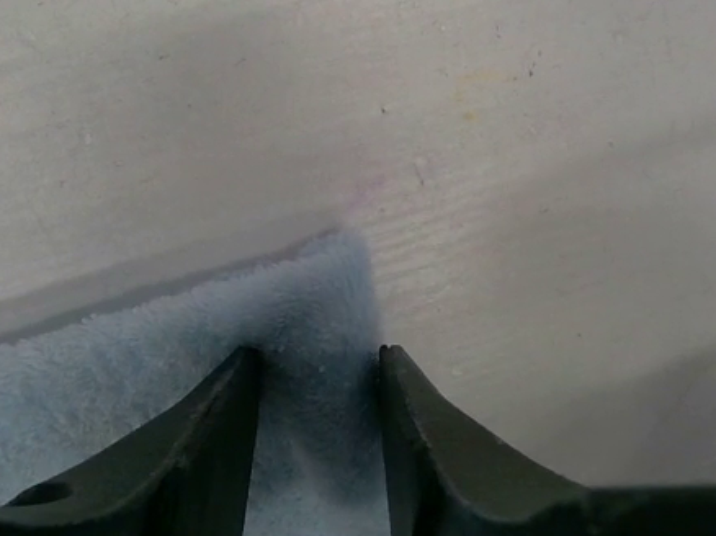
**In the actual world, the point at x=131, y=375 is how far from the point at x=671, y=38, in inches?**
About 5.8 in, straight-line.

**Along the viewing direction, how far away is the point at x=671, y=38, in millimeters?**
Around 147 mm.

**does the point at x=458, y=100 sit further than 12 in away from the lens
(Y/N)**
N

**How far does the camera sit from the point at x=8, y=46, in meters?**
Maybe 0.124 m.

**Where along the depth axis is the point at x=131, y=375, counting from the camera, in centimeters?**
14.6 cm from the camera.

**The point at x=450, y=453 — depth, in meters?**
Depth: 0.085 m.

